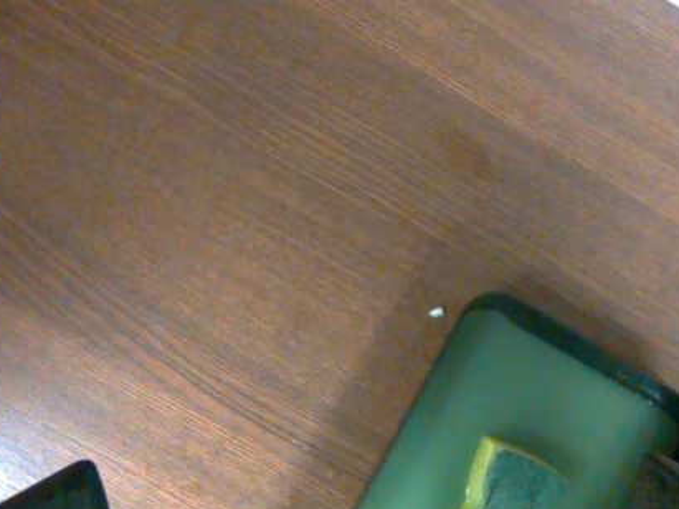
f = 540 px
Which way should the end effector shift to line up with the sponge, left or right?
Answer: Right
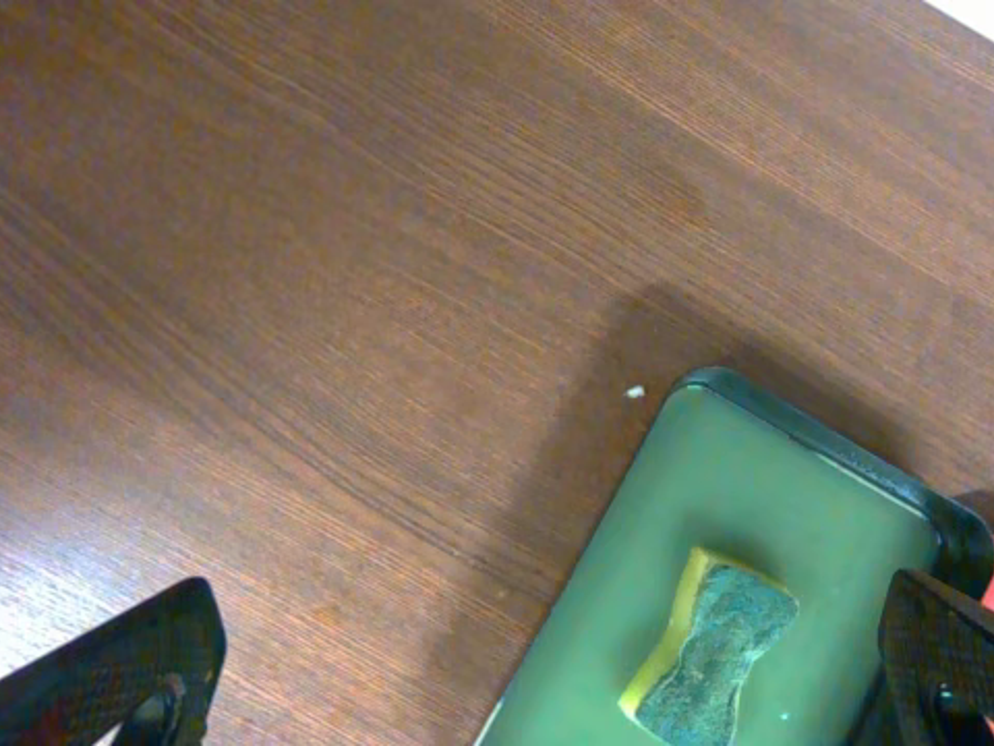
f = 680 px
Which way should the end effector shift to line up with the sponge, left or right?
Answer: Right
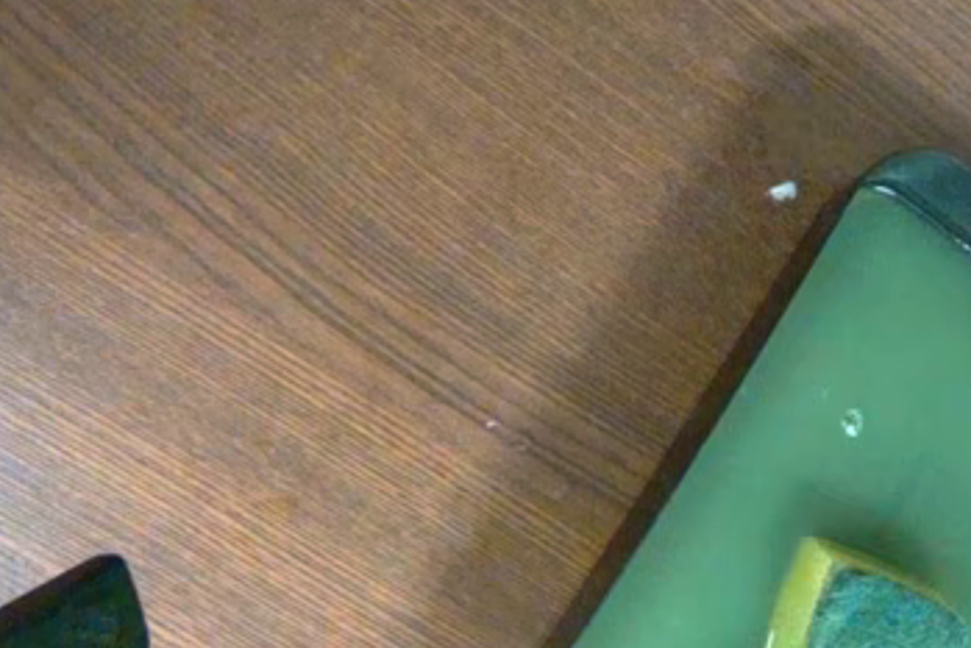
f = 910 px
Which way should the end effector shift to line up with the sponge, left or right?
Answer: Right
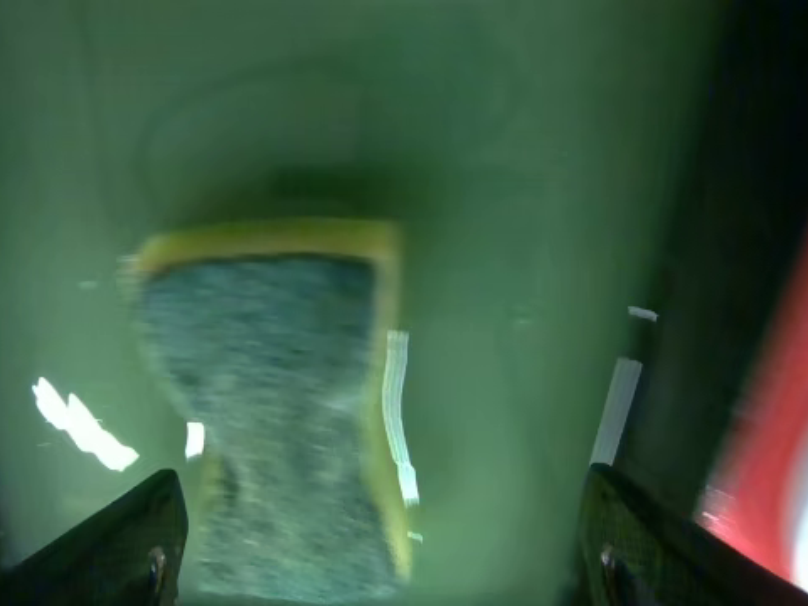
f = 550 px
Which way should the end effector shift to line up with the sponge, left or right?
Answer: Left
